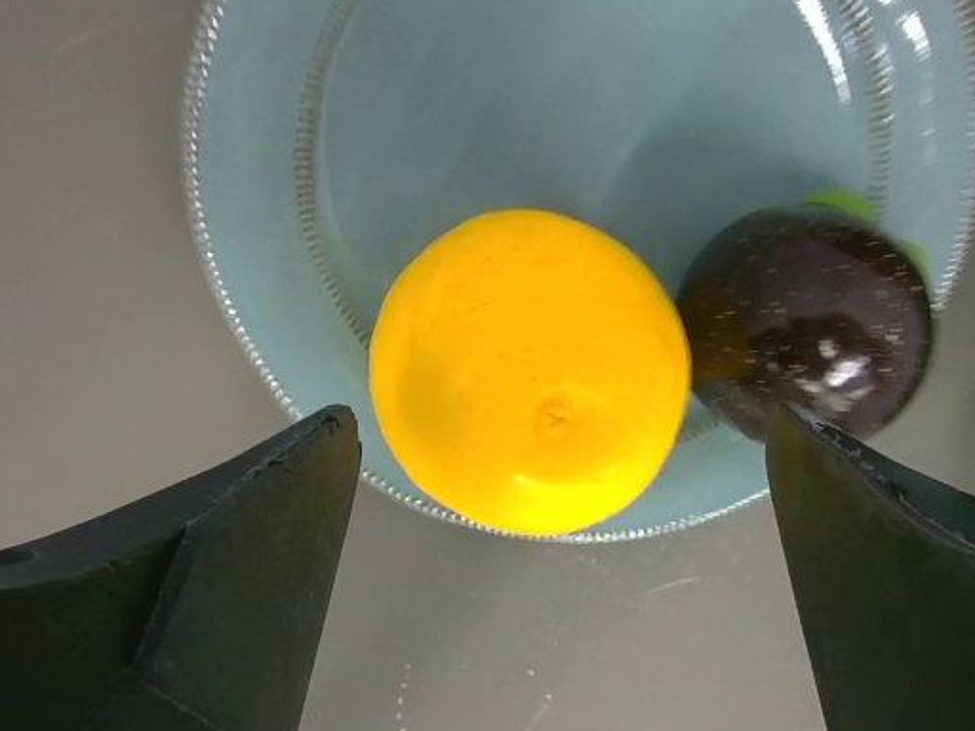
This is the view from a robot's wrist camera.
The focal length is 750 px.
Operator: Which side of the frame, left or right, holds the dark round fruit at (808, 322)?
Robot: right
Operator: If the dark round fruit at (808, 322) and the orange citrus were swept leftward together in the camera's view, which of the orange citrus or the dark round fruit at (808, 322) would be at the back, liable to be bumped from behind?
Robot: the dark round fruit
